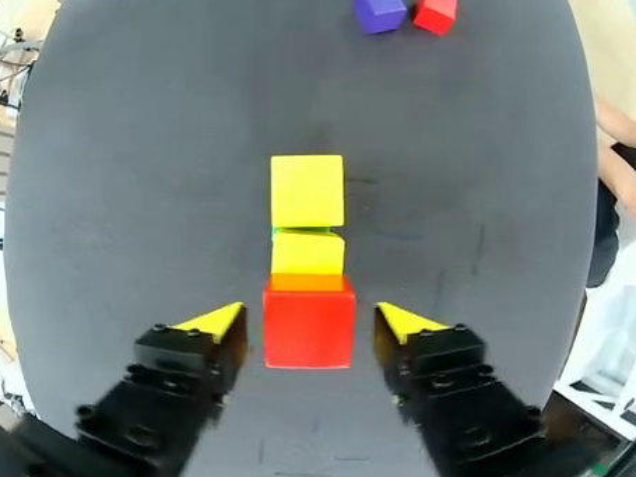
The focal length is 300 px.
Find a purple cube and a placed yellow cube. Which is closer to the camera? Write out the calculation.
Purple cube: pixel (382, 11), depth ~ 18.8 cm
Placed yellow cube: pixel (301, 252), depth ~ 12.0 cm
Compare the depths: 12.0 < 18.8
Closer: placed yellow cube
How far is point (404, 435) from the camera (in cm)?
20.7
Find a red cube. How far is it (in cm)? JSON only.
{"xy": [438, 7], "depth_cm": 19.1}
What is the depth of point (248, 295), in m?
0.205
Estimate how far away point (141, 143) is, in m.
0.204
